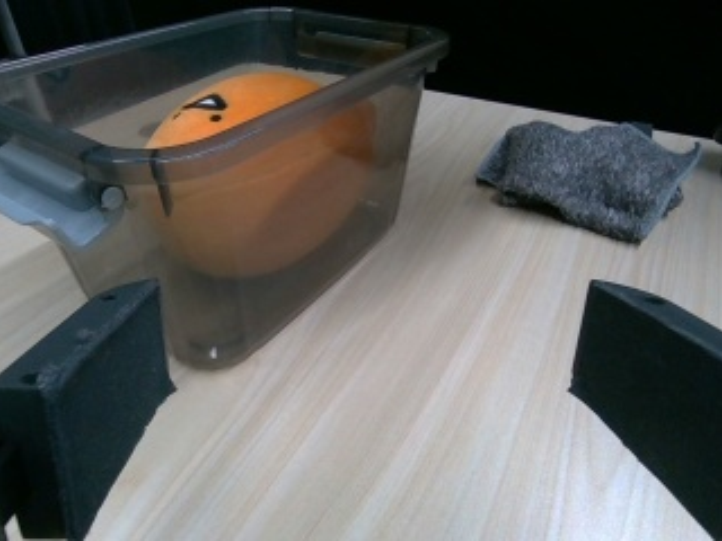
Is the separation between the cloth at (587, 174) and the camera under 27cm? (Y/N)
N.
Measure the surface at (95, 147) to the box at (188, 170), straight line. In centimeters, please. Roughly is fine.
Around 3cm.
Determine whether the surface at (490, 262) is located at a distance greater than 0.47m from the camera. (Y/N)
N.
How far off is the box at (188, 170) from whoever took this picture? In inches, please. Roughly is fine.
Around 7in.
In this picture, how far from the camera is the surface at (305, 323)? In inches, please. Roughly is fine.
Around 11in.
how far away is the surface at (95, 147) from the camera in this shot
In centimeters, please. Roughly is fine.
Around 16cm.
